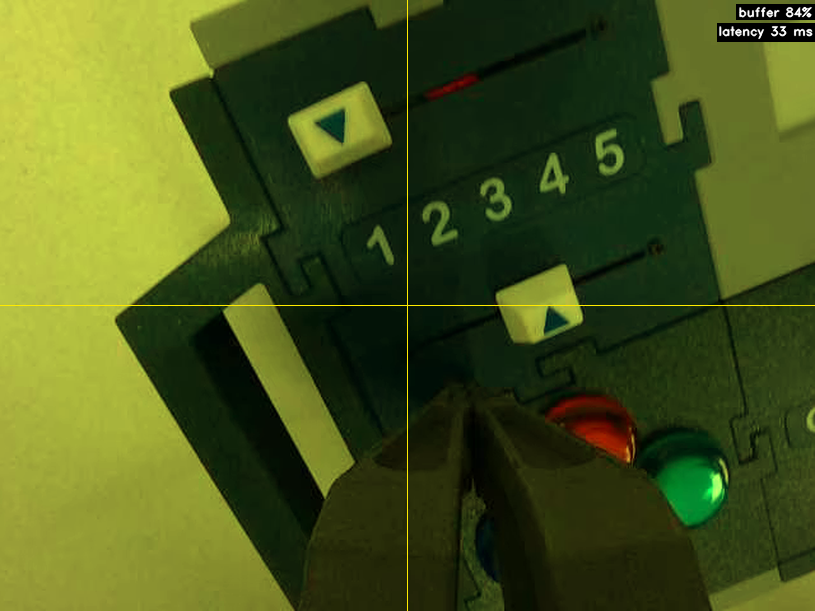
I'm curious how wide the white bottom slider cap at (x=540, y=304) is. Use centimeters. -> 1.9 cm
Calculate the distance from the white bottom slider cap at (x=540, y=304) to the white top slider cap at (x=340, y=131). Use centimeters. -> 6.1 cm
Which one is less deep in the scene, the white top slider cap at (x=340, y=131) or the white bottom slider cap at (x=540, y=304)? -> the white top slider cap
